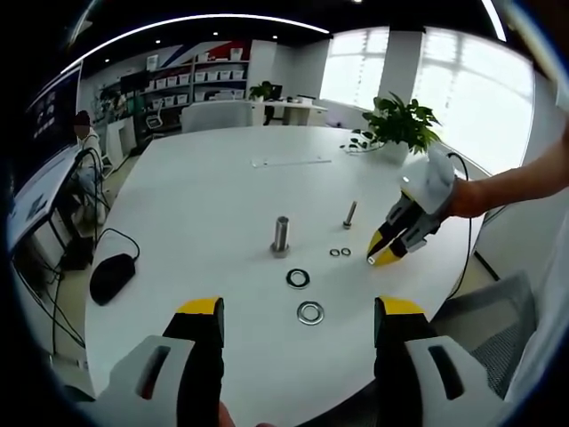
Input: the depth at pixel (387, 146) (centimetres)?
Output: 88.3 centimetres
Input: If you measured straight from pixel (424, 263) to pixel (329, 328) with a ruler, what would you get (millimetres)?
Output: 260 millimetres
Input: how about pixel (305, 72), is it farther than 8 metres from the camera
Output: No
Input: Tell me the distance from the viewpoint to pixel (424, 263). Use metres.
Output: 0.323 metres
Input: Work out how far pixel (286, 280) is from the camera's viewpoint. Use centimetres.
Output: 27.1 centimetres
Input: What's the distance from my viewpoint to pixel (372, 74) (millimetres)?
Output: 2576 millimetres
